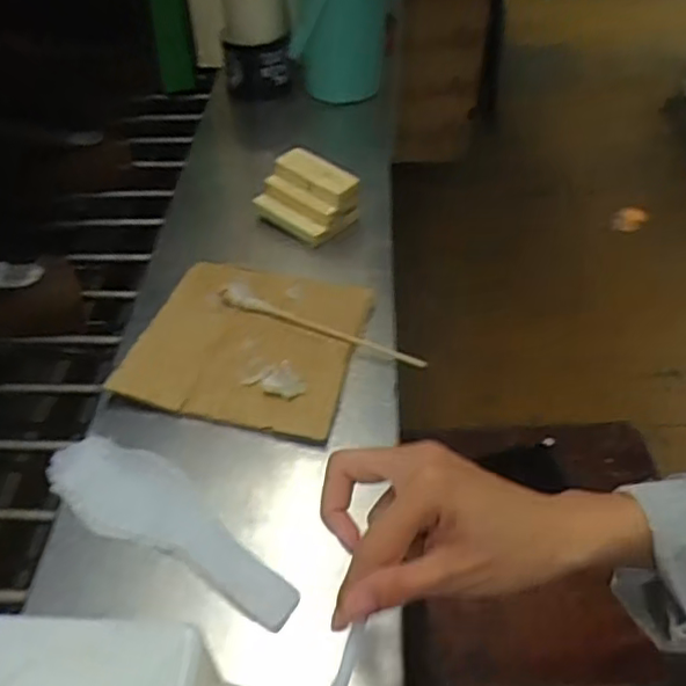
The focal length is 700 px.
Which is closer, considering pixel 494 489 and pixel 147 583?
pixel 494 489

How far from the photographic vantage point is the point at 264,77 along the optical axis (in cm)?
92.6

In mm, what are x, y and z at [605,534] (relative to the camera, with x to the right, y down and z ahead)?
(129, 94, 346)

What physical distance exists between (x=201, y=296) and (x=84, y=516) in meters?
0.228

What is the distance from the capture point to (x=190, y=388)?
21.88 inches

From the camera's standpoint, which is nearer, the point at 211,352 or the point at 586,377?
the point at 211,352

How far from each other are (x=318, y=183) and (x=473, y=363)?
120.8cm

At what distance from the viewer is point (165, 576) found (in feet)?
1.494

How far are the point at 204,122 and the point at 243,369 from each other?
52.2 cm

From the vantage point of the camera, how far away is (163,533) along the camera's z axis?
1.548 feet

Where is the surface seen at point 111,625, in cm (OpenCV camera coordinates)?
(-10.7, 13.0, 32.5)

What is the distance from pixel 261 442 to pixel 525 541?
0.780 feet

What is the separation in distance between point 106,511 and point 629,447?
1.900 feet

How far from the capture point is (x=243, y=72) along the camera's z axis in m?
0.914

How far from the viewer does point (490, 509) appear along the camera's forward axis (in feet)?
1.124

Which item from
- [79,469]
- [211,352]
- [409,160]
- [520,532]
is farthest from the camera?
[409,160]

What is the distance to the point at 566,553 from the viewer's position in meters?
0.343

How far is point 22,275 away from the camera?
653mm

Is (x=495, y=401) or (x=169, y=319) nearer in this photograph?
(x=169, y=319)

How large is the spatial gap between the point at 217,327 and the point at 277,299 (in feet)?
0.199

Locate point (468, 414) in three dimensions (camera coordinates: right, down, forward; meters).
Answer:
(0.283, 0.161, 1.583)

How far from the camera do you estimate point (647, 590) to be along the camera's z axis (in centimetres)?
42.1

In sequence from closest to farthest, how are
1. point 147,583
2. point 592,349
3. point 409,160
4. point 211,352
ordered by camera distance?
point 147,583
point 211,352
point 592,349
point 409,160
